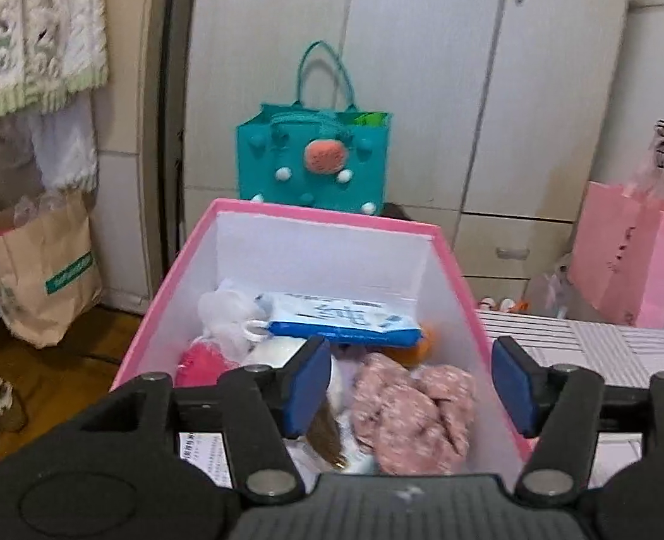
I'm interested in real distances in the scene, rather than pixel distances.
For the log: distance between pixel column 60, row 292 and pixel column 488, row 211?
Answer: Around 114.1 centimeters.
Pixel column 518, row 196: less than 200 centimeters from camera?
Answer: Yes.
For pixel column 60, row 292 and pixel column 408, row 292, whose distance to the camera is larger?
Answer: Pixel column 60, row 292.
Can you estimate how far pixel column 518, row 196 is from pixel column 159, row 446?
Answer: Around 122.7 centimeters.
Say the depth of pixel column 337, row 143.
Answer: Around 87.6 centimeters.
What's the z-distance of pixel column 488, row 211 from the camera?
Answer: Around 118.6 centimeters.
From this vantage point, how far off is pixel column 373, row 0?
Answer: Around 92.8 centimeters.
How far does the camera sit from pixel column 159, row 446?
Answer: Around 7.6 centimeters.
